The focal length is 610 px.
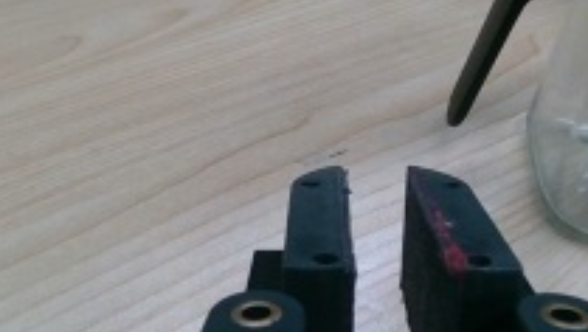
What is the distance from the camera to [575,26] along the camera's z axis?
7.45 inches

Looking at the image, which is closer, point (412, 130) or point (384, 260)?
point (384, 260)

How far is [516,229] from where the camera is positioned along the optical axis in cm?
19.3

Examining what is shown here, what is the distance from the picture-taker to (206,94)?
0.771 feet

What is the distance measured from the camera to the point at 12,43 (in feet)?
0.822

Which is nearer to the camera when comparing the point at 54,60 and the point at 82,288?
the point at 82,288

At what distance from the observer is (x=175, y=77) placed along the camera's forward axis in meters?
0.242

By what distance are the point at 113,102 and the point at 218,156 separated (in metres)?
0.048

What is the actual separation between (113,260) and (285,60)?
12.0cm

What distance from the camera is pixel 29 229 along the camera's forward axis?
17.8 cm

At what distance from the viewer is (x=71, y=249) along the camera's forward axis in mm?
173

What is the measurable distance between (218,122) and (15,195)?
0.071 meters

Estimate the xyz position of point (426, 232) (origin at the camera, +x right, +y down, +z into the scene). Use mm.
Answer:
(20, 10, 90)

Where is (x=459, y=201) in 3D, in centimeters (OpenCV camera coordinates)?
(2.6, 0.6, 9.4)

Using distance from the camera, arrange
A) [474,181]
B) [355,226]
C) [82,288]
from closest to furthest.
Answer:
[82,288] < [355,226] < [474,181]

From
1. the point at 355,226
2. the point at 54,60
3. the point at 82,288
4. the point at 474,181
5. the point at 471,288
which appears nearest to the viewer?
the point at 471,288

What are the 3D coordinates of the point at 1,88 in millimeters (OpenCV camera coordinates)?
(-107, -28, 228)

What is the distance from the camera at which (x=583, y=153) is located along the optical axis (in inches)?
6.98

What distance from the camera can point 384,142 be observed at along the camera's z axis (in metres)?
0.221

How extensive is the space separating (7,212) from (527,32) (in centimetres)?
24.1

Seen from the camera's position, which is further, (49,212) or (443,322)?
(49,212)

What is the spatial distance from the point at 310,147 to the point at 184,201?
0.164ft
